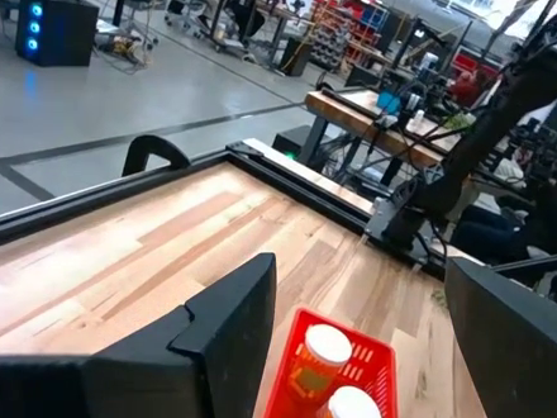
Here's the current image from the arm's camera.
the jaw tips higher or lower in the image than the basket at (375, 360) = Higher
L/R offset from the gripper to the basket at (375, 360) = Right: 4 centimetres
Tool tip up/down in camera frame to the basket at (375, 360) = Down
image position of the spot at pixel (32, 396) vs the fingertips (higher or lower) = Lower
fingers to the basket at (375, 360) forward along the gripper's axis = 26 centimetres
